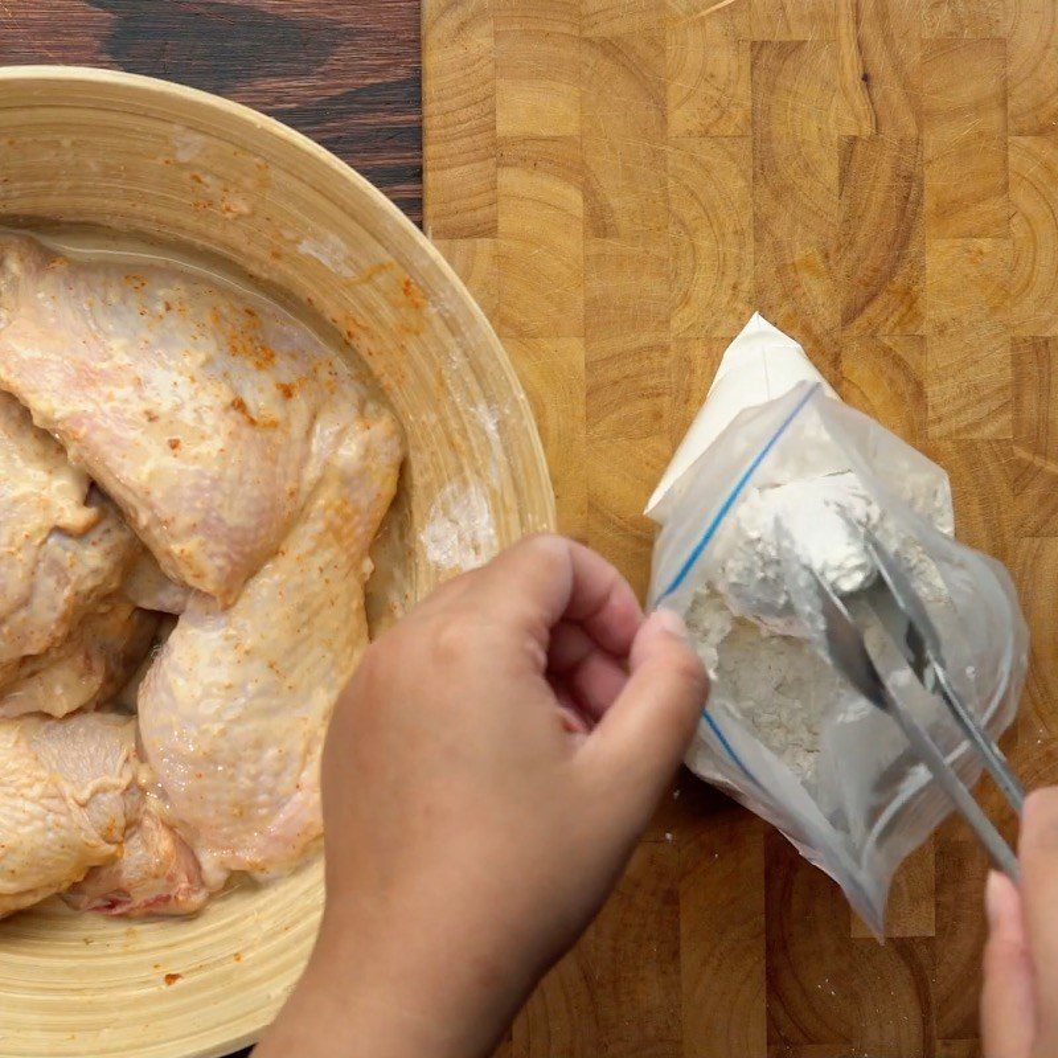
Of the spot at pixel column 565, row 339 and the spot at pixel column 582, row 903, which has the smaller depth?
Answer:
the spot at pixel column 582, row 903
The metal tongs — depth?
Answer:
That's 51.6 centimetres.
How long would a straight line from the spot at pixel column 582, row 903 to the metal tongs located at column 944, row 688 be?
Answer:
The distance is about 15.1 centimetres.
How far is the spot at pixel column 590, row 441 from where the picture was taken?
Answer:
Maybe 57.6 centimetres.
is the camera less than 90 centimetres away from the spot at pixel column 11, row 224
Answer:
Yes.
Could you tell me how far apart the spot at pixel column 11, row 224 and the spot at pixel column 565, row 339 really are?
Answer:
About 19.0 centimetres.
